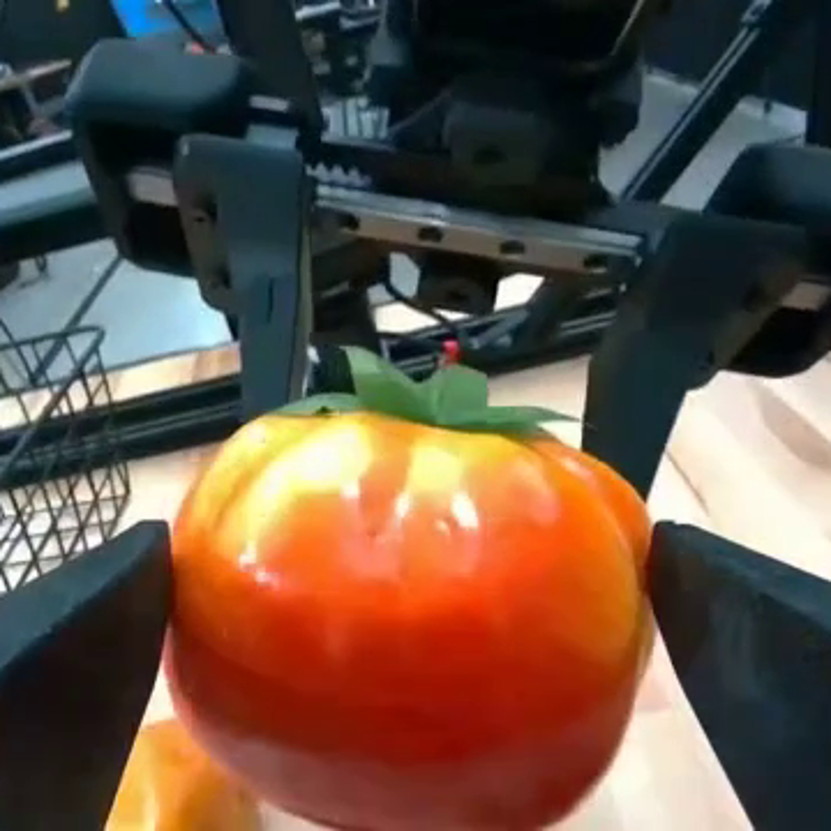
Determine the left-right offset of the red-orange tomato at [414, 624] from the fingertips.
Answer: left by 0.002 metres
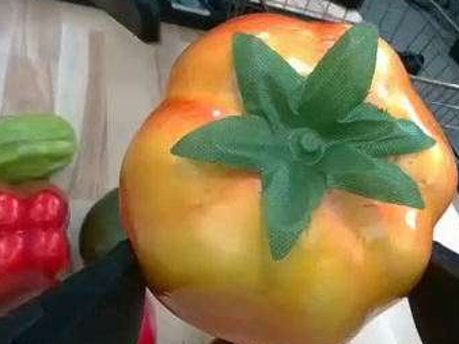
Determine the left-right offset of the red bell pepper at [7, 219] from the fingertips.
1. left by 0.132 metres 2. right by 0.132 metres
Answer: 1
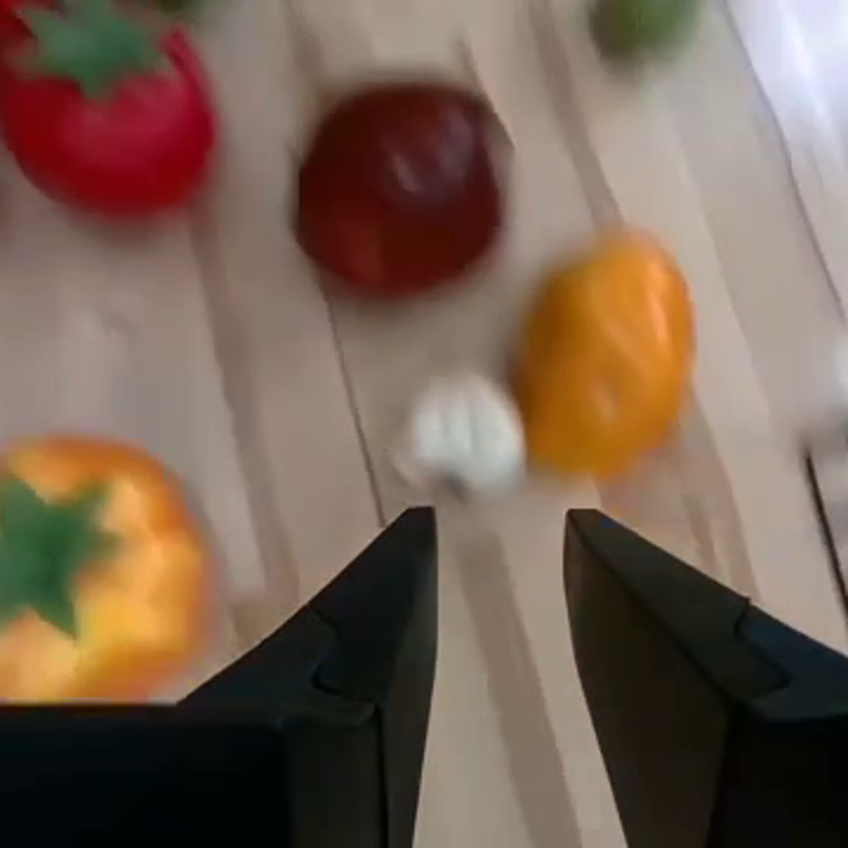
Determine the left-right offset of the small white papery garlic bulb at [462, 439] from the fingertips.
Answer: left by 0.005 metres
